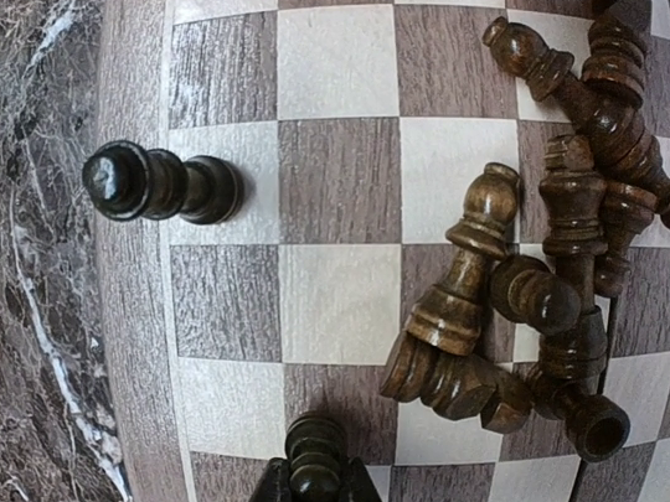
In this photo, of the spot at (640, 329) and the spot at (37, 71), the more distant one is the spot at (37, 71).
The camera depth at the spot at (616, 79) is 3 inches.
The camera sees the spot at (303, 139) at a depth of 4 inches.
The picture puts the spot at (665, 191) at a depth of 3 inches.
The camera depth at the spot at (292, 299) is 4 inches.
